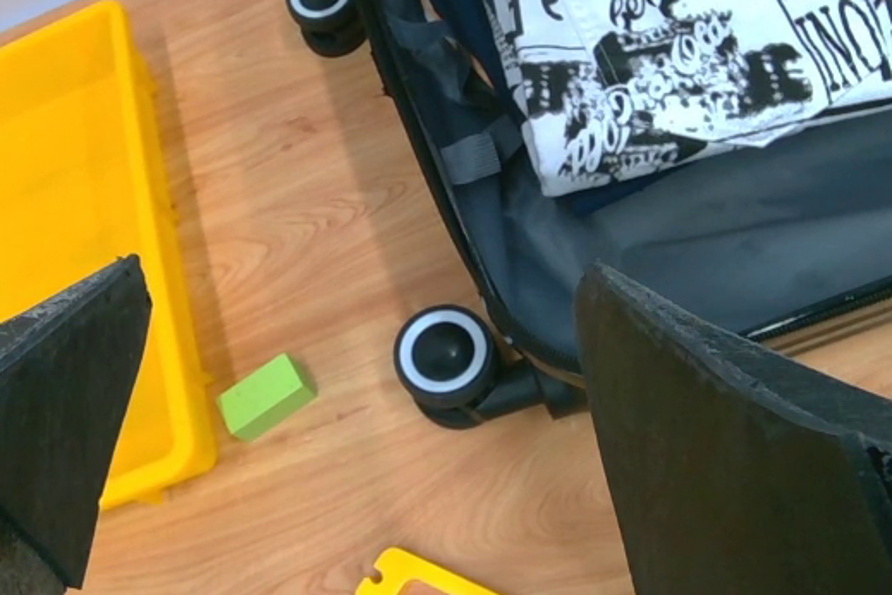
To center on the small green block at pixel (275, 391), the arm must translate left.
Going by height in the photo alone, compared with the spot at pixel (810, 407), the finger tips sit higher.
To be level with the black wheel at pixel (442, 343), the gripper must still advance 9.8 centimetres.
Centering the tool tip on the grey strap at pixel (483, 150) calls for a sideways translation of 6.0 centimetres to the right.
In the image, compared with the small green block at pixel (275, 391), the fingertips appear higher.
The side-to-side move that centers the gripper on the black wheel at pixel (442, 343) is 3.9 centimetres to the right.
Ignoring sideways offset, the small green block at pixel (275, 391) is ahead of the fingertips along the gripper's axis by 9.6 centimetres.
